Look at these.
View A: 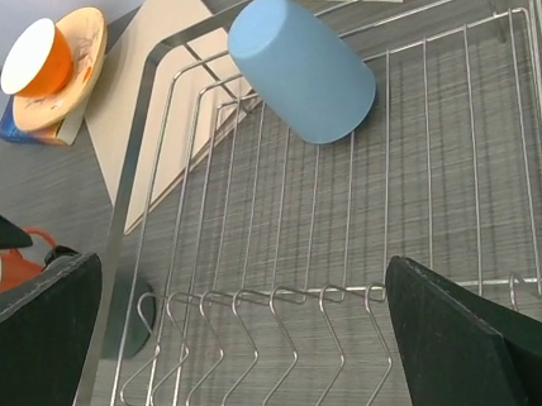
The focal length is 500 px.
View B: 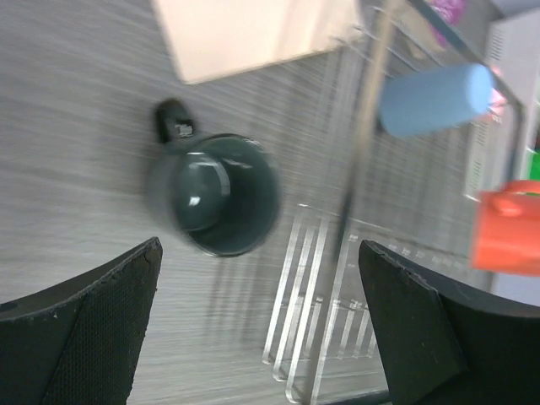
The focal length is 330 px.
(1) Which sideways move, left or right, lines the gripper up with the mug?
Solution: right
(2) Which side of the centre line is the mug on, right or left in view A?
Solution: left
